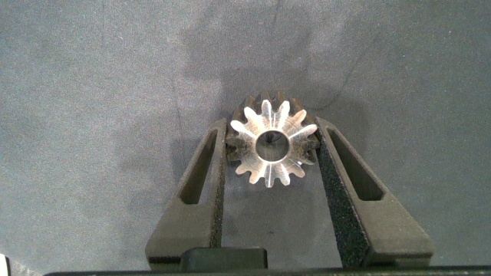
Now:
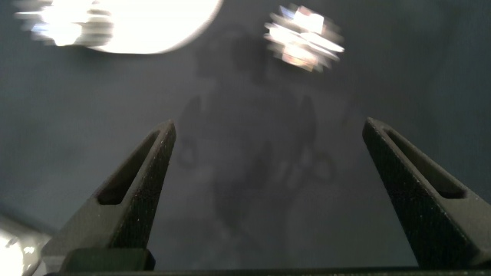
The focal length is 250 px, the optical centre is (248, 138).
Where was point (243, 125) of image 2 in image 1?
[345, 94]
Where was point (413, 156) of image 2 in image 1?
on the gripper
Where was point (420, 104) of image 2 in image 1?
out of view
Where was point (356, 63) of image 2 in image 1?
out of view
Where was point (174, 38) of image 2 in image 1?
out of view
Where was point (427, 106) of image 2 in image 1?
out of view
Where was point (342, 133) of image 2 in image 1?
out of view
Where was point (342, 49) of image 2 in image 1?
out of view
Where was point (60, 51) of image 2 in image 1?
out of view
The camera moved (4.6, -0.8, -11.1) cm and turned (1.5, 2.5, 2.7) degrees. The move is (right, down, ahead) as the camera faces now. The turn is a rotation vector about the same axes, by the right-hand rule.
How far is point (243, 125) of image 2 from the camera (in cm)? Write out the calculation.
In image 1: (345, 94)
Lens distortion: small
Corrected for the turn = (345, 94) rotated by (-1.5, -2.5, -2.7) degrees = (330, 97)
Parallax in x = 330 − 243 = 87 px
Pixels from centre = 330 − 248 = 82 px
Depth = (focal length × move right − pixels from centre × move ahead) / parallax = (250 × 4.6 − 82 × (-11.1)) / 87 = (1150 − (-910.2)) / 87 = 2060.2 / 87 = 23.7 cm
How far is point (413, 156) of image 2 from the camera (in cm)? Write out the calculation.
In image 1: it moves with the camera, so can't triangulate
Estimated depth ≈ 9.8 cm
